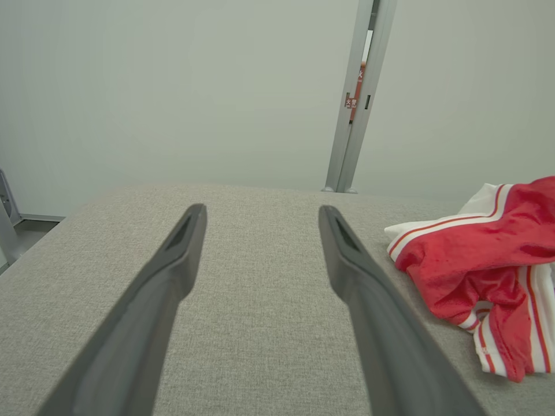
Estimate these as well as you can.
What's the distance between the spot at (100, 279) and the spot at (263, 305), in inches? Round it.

around 7 inches

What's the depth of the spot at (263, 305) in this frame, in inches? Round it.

around 11 inches

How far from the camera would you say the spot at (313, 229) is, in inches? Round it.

around 15 inches

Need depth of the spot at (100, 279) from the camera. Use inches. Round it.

around 11 inches

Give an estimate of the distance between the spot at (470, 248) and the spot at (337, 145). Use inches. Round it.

around 22 inches

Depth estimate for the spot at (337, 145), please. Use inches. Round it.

around 31 inches

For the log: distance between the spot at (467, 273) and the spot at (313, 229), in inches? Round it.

around 7 inches

